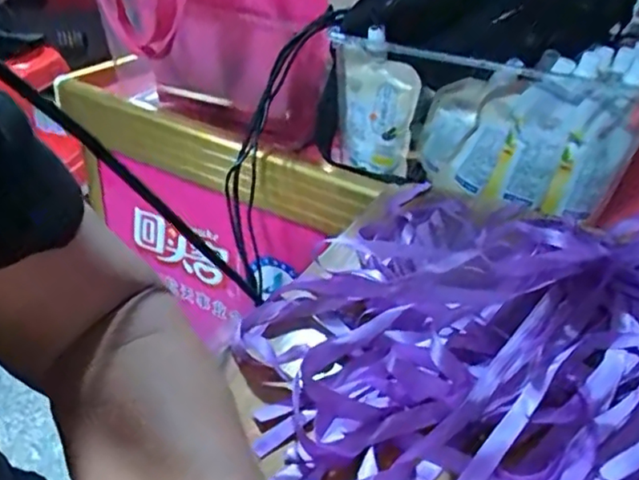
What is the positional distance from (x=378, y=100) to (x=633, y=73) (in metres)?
0.21

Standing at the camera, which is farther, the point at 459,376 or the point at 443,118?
the point at 443,118

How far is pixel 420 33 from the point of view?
0.87 meters

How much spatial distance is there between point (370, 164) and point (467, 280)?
26.9 cm

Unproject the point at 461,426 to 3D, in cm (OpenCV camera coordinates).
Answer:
(6.8, 8.9, 29.4)

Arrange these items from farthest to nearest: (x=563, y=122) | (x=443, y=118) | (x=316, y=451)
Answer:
(x=443, y=118) → (x=563, y=122) → (x=316, y=451)

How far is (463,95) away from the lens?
576 mm

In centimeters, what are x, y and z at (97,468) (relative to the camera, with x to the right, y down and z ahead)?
(-8.3, 8.5, 22.2)

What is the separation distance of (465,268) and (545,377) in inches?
3.39

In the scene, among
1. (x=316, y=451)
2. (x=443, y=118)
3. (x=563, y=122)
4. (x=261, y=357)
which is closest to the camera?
(x=316, y=451)

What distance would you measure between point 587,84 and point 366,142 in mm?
201

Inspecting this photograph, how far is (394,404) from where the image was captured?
301mm

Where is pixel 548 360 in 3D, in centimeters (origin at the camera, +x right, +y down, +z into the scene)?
(11.9, 6.3, 32.5)

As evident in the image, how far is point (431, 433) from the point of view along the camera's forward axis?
290mm

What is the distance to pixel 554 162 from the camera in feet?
1.81

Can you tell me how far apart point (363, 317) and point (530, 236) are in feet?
0.39

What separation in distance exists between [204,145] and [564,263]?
1.425 feet

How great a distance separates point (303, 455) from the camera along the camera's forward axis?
28.3 centimetres

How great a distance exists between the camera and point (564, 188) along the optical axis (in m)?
0.57

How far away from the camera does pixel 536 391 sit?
0.31 meters

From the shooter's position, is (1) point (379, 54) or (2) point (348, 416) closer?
(2) point (348, 416)

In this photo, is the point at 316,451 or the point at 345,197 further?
the point at 345,197

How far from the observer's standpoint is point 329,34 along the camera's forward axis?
568 mm
